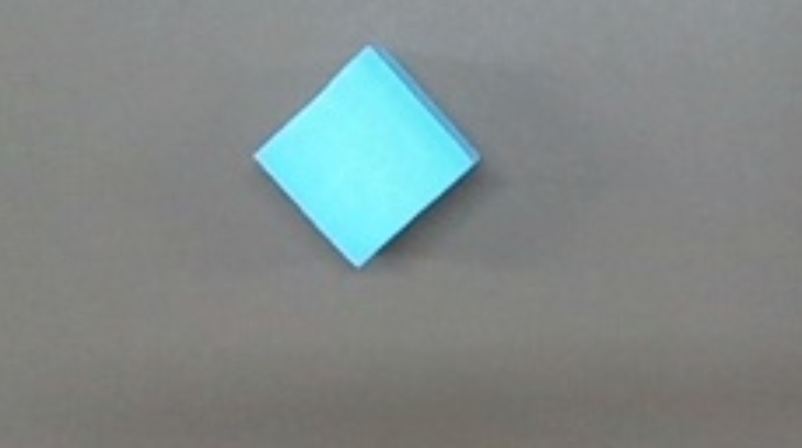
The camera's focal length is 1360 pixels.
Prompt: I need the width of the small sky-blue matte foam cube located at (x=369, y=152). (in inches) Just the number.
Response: 2.5

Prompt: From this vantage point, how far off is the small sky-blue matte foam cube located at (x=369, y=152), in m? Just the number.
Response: 0.518

